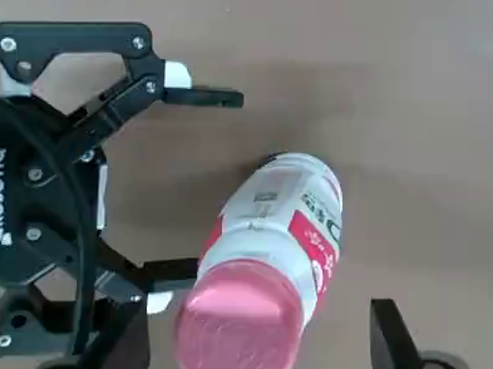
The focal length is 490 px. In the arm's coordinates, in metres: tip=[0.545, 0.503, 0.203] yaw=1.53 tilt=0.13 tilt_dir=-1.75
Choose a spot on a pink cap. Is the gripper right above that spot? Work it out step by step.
Pink cap: pixel (236, 330)
Going straight down, the gripper lands at: (262, 311)
Error right in the picture: about -0.006 m
Error up in the picture: about -0.001 m
Picture right, in the arm's axes = (cos(yaw), sin(yaw)) = (cos(1.53), sin(1.53)) = (0.041, 0.999)
Picture up, in the arm's axes = (-sin(yaw), cos(yaw)) = (-0.999, 0.041)
Move = error right * picture right + error up * picture up = -0.006 * (0.041, 0.999) + (-0.001) * (-0.999, 0.041) = (0.001, -0.006) m
Goal = tip + move = (0.545, 0.503) + (0.001, -0.006) = (0.546, 0.497) m
Distance to move = sqrt(0.001^2 + (-0.006)^2) = 0.006 m
Lined up (within 0.02 m)? 0.006 < 0.02, so yes
